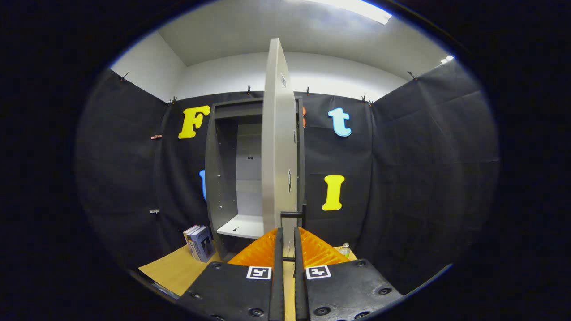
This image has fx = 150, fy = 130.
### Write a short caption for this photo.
A gripper reaches toward the open door of a cabinet set against black cloth with colourful letters on it.

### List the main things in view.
In view are a cabinet with an open door, colourful letters, black cloth walls, a box-like object at the lower left, an orange surface and a black gripper with square markers.

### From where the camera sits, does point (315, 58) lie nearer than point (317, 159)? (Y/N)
N

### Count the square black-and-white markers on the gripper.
Two markers

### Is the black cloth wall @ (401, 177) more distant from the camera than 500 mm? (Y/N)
Y

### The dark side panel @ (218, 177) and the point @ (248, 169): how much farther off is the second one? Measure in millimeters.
201 mm

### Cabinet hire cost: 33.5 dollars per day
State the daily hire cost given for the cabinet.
The cabinet costs 33.5 dollars per day to hire.

